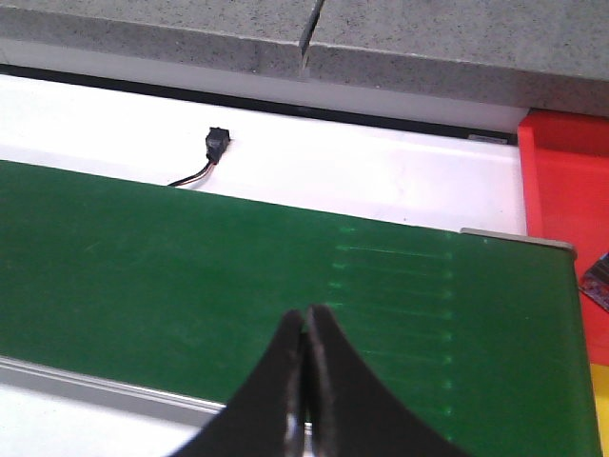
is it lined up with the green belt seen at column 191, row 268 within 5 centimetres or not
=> Nope
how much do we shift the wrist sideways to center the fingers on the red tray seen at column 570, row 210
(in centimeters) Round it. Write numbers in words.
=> Right by twenty-four centimetres
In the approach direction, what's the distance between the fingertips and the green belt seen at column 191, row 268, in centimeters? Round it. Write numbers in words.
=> Nineteen centimetres
